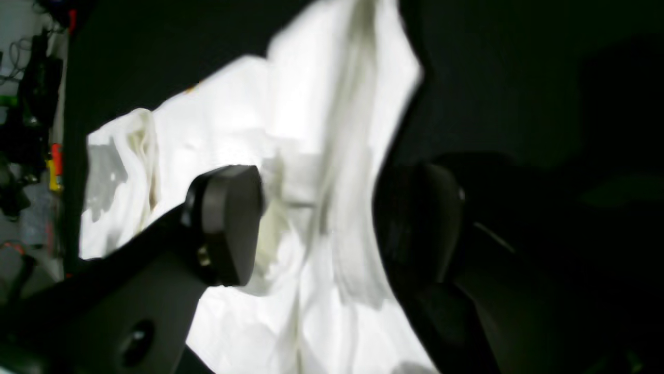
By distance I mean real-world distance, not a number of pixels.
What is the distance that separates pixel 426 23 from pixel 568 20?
5.1cm

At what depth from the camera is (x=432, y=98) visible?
0.403 ft

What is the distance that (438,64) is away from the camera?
0.122m

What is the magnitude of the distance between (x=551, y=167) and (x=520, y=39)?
0.049 meters

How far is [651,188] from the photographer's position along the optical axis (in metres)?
0.085

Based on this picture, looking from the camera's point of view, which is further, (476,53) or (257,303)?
(257,303)

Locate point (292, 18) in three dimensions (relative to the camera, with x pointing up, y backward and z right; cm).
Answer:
(10.3, -17.4, -2.5)

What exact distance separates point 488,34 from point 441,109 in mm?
33

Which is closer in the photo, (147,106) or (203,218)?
(203,218)

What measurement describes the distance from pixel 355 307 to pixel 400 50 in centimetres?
11.9

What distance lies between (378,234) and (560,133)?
0.245 ft

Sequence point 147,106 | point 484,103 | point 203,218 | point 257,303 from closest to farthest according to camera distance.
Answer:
point 203,218 → point 484,103 → point 257,303 → point 147,106

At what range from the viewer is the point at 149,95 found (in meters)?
0.288

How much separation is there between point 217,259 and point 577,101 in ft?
0.411

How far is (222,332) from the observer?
19.5 centimetres

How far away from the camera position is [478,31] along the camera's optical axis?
11.4 cm

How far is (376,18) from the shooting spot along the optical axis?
131mm

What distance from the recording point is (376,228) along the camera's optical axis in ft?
0.399

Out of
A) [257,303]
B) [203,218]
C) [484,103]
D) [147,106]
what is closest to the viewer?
[203,218]

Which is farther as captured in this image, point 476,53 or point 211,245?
point 476,53

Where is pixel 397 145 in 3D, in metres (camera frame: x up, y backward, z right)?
(0.018, -0.125, 0.028)

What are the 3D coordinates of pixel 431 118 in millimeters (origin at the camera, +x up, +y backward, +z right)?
(30, -123, 43)

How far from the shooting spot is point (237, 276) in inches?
3.12
